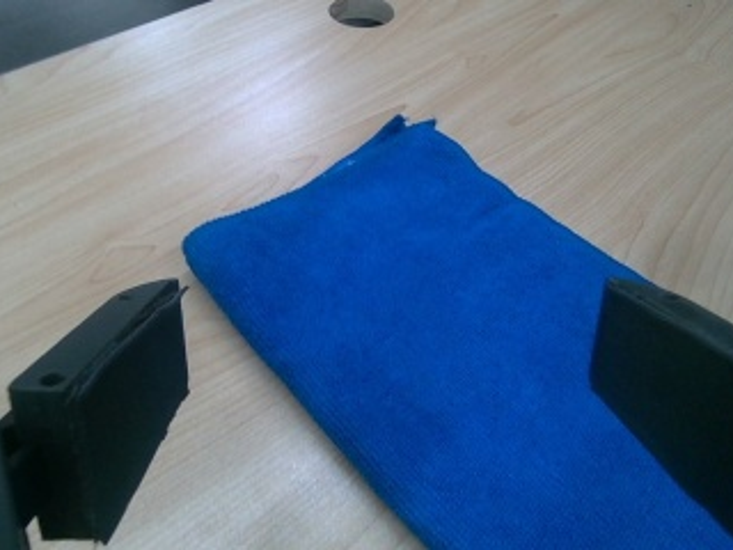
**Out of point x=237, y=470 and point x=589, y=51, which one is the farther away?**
point x=589, y=51

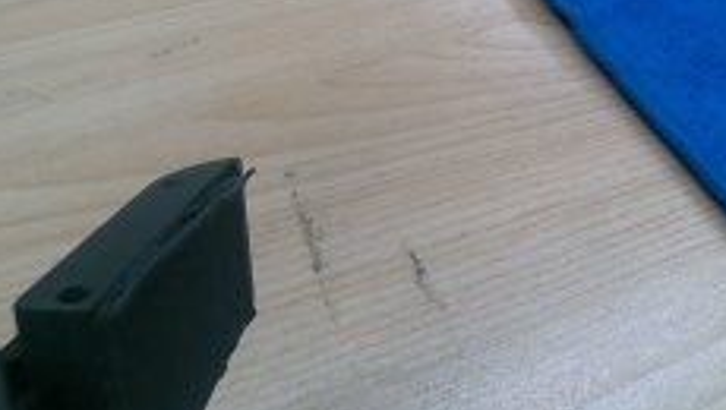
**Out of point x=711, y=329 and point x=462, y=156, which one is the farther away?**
point x=462, y=156

